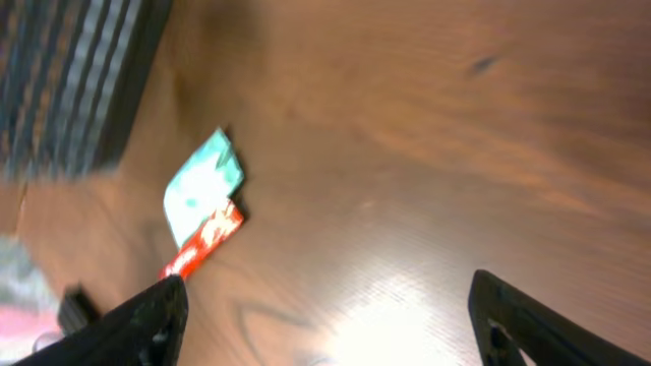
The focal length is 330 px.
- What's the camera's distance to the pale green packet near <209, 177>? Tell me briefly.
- 38.0 cm or so.
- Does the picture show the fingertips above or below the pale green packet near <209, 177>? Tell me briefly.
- The fingertips appear below the pale green packet near <209, 177> in the picture.
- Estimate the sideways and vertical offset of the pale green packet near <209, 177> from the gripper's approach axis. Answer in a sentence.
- Move 13.2 cm to the left and 8.2 cm down.
